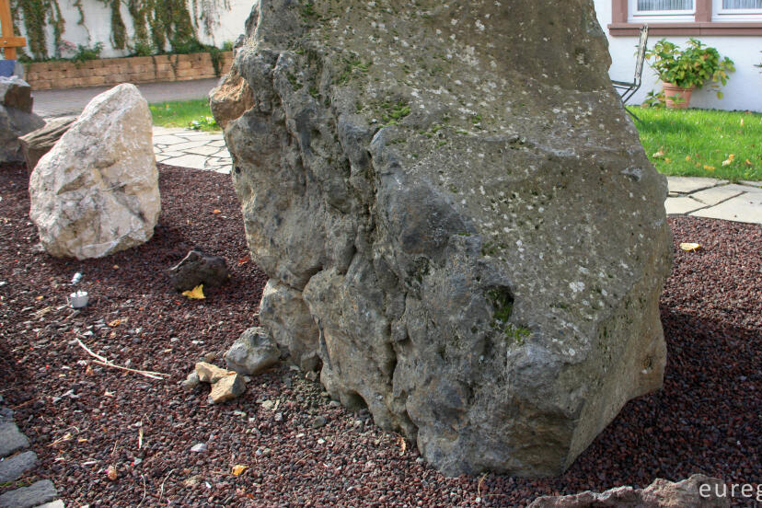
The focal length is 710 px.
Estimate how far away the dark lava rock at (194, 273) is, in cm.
376.6
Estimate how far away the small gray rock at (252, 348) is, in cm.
284.6
